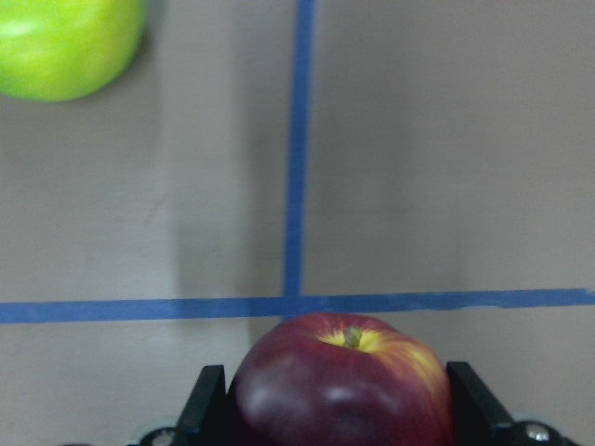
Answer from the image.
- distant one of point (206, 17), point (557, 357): Point (557, 357).
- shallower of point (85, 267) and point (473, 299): Point (85, 267).
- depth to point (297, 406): 0.12 m.
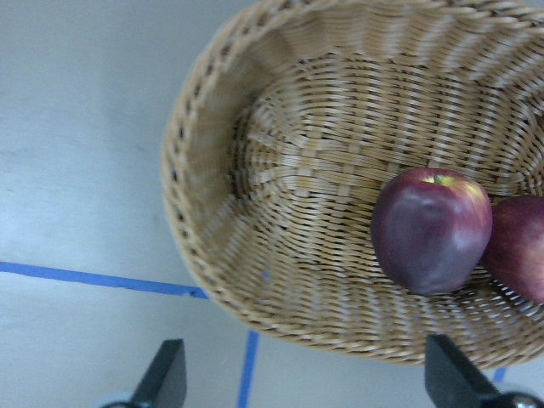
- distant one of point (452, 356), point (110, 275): Point (110, 275).
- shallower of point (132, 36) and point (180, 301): Point (132, 36).
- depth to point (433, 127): 0.31 m.
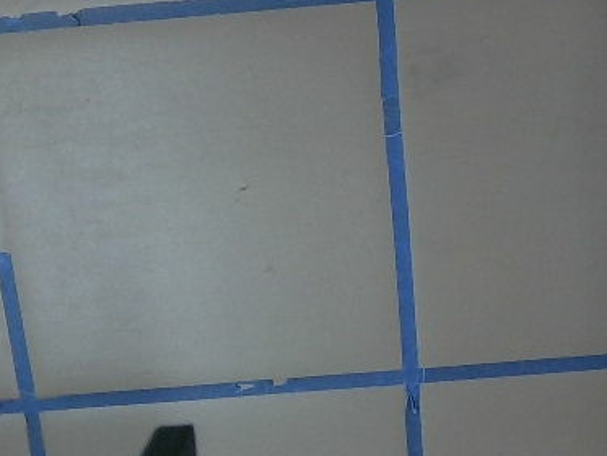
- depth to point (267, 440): 0.51 m.
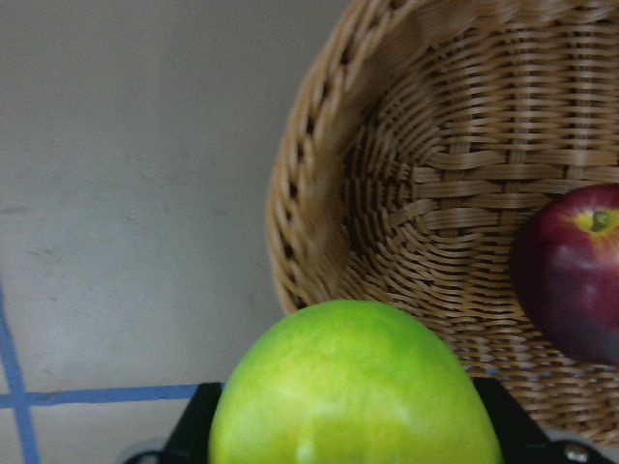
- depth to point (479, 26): 0.22 m.
